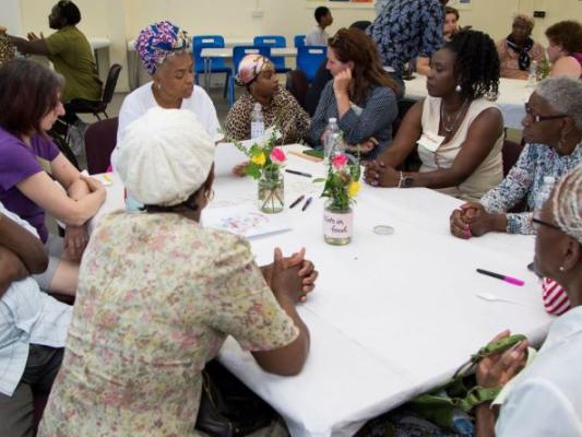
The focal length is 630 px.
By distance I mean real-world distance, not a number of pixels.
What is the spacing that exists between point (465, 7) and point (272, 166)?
917 cm

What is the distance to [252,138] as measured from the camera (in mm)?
3472

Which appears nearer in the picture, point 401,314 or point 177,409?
point 177,409

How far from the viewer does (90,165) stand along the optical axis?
11.0ft

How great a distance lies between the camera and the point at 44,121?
239 cm

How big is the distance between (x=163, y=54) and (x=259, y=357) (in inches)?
86.8

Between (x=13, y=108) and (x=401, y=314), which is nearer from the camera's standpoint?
(x=401, y=314)

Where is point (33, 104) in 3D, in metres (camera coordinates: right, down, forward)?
(-0.95, -0.42, 2.32)

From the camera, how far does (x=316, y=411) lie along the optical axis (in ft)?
4.27

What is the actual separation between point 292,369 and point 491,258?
93 cm

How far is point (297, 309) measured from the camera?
1689 mm

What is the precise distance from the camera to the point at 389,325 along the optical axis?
162 cm

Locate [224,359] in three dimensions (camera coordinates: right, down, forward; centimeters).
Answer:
(-16, 34, 153)

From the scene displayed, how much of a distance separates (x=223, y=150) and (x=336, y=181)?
38.0 inches

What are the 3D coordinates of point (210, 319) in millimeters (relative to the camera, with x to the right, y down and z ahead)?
(-157, 196, 1226)

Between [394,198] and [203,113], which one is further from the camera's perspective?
[203,113]

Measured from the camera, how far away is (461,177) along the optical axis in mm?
2895

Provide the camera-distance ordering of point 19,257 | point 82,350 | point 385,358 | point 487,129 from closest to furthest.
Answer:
1. point 82,350
2. point 385,358
3. point 19,257
4. point 487,129

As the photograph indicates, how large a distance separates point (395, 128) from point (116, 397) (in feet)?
11.4

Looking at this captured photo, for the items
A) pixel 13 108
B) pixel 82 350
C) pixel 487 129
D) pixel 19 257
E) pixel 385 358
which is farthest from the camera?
pixel 487 129

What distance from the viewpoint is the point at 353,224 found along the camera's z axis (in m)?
2.22

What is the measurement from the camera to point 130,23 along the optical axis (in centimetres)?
946

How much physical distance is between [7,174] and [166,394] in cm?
137
